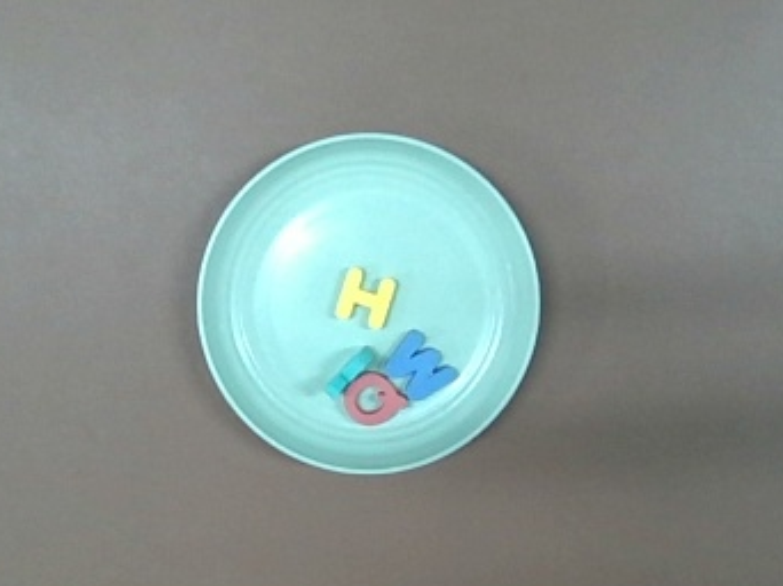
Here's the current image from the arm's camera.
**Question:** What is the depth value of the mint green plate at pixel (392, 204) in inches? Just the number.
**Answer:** 20.8

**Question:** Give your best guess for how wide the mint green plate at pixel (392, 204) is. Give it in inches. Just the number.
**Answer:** 7.9

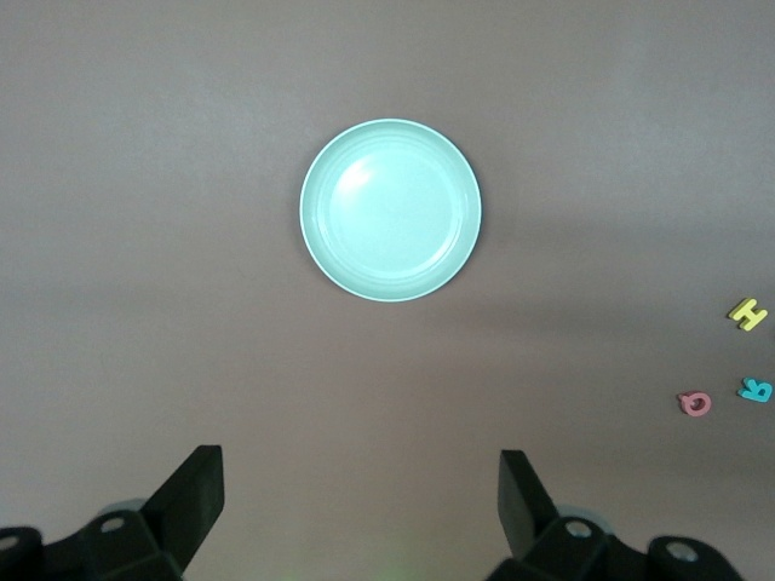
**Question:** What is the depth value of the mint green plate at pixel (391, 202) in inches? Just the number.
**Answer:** 21.0

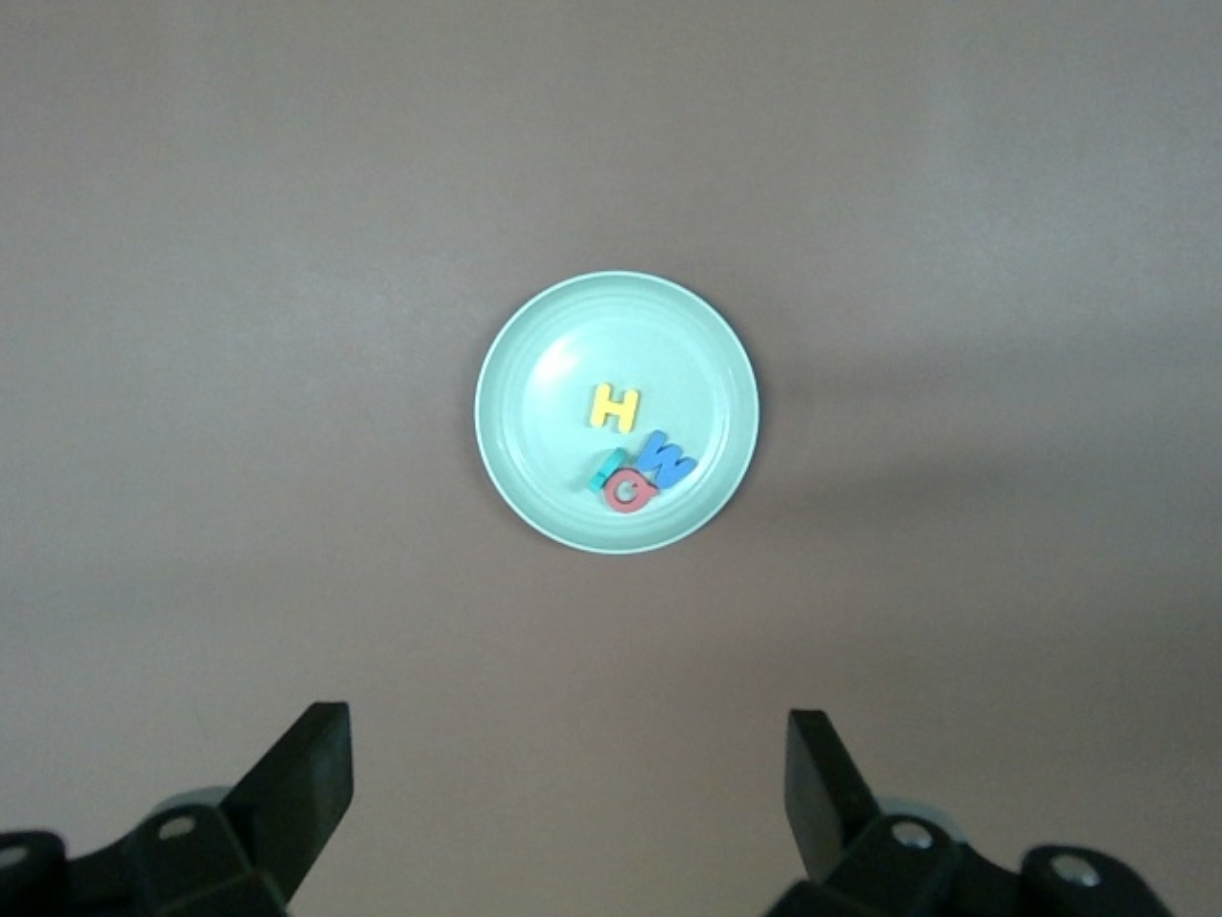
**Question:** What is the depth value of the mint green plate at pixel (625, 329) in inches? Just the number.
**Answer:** 20.9

